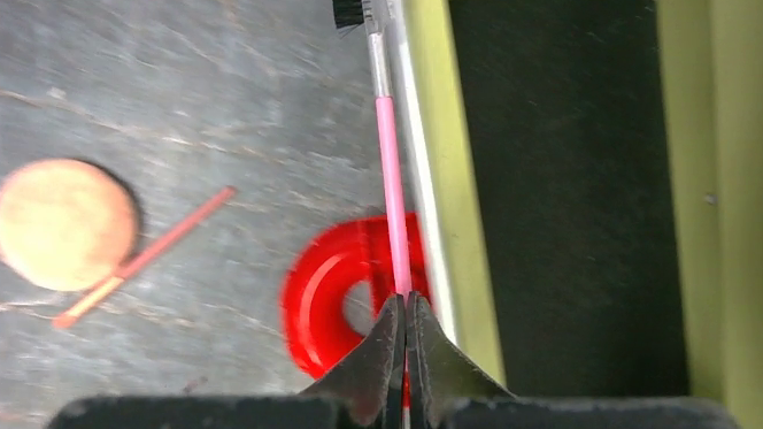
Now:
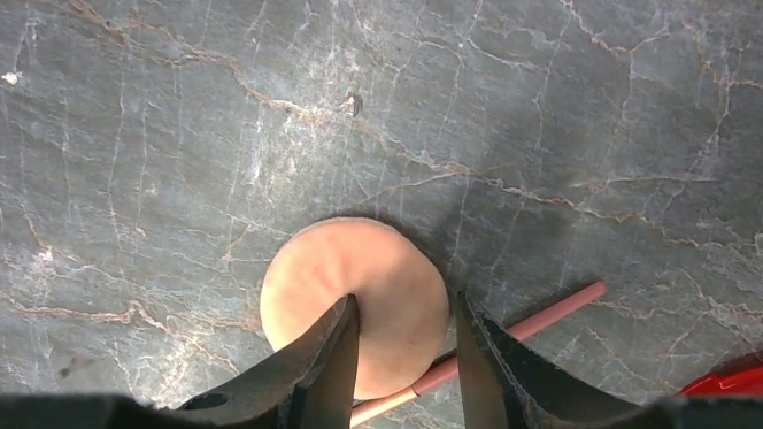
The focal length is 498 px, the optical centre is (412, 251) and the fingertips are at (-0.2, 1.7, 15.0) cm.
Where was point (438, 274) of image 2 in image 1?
[128, 196]
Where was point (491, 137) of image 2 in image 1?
[154, 110]
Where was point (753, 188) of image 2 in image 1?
[301, 127]
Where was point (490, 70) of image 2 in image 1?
[146, 72]
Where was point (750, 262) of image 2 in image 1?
[312, 169]
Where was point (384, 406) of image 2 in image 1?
[93, 297]
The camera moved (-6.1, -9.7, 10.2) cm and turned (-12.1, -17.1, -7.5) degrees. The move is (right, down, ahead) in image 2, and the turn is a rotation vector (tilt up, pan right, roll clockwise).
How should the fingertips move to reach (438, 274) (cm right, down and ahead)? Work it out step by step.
In image 1: (128, 196)
Lens distortion: small
Without the rotation = (128, 196) rotated by (12.1, 17.1, 7.5) degrees = (307, 72)
Disparity in y = 72 - 274 = -202 px
Pixels from centre = 72 - 251 = -179 px
Depth = (focal length · move down - pixels from centre · move ahead) / disparity = (498 · (-9.7) - (-179) · 10.2) / (-202) = (-4830.6 - (-1825.8)) / (-202) = -3004.8 / (-202) = 14.9 cm
Right of the camera = (x - centre x) · depth / focal length = (438 - 412) · 14.9 / 498 = 0.8 cm
Down from the camera = (y - centre y) · depth / focal length = (274 - 251) · 14.9 / 498 = 0.7 cm
From the fingertips = (right, down, depth) - fingertips = (0.8, 0.7, 14.9) - (-0.2, 1.7, 15.0) = (1.0, -1.0, -0.1) cm
Would the fingertips close on that exact spot? maybe
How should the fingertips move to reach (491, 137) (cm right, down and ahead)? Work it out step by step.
In image 1: (154, 110)
Lens distortion: small
Without the rotation = (154, 110) rotated by (12.1, 17.1, 7.5) degrees = (334, -16)
Disparity in x = 334 - 491 = -157 px
Pixels from centre = 334 - 412 = -78 px
Depth = (focal length · move right - pixels from centre · move ahead) / disparity = (498 · (-6.1) - (-78) · 10.2) / (-157) = (-3037.8 - (-795.6)) / (-157) = -2242.2 / (-157) = 14.3 cm
Right of the camera = (x - centre x) · depth / focal length = (491 - 412) · 14.3 / 498 = 2.3 cm
Down from the camera = (y - centre y) · depth / focal length = (137 - 251) · 14.3 / 498 = -3.3 cm
From the fingertips = (right, down, depth) - fingertips = (2.3, -3.3, 14.3) - (-0.2, 1.7, 15.0) = (2.5, -5.0, -0.7) cm
Would the fingertips close on that exact spot? no
